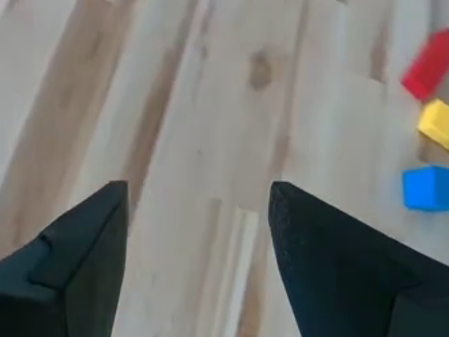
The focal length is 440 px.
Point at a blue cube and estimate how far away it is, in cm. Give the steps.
Position in the image: (434, 185)
Edge pixels: (434, 166), (434, 210)
Size in pixels = 210 − 166 = 44 px
Physical size ≈ 3.4 cm
Distance from the camera = focal length × physical size / size in pixels = 440 × 3.4 / 44 = 34.0 cm
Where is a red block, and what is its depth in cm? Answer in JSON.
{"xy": [430, 65], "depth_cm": 39.2}
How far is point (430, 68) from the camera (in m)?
0.39
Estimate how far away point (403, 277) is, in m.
0.06
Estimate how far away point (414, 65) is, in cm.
39.7
